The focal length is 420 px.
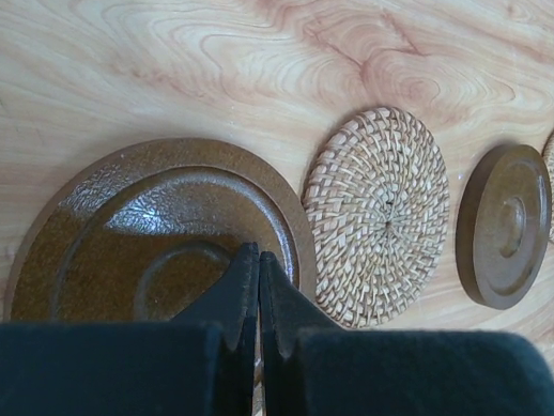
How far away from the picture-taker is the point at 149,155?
0.123 metres

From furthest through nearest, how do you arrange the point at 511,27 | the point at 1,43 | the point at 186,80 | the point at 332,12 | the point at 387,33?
the point at 511,27, the point at 387,33, the point at 332,12, the point at 186,80, the point at 1,43

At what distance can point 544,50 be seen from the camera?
301 mm

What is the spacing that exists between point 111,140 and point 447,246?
20.2cm

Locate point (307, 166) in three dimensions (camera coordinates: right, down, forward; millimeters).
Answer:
(13, -18, 177)

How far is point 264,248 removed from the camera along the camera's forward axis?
0.503 feet

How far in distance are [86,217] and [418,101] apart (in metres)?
0.174

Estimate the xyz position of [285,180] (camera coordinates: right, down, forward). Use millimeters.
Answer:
(3, -10, 155)

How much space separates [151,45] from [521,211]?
268 mm

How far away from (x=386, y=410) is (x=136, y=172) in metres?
0.107

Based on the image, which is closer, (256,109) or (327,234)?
(256,109)

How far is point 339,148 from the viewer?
0.179 meters

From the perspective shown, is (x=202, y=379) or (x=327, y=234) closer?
(x=202, y=379)

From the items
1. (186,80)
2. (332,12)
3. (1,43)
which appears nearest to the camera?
(1,43)

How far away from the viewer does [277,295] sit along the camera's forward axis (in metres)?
0.098

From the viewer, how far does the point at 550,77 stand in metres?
0.312

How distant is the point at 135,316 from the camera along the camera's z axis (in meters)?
0.129

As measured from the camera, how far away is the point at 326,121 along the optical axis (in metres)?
0.181

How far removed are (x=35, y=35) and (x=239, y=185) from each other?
7.4cm

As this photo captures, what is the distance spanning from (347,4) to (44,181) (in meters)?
0.141

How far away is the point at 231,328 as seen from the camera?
0.253 ft

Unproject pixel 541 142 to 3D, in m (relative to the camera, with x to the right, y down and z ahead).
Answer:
(0.197, -0.049, 0.316)
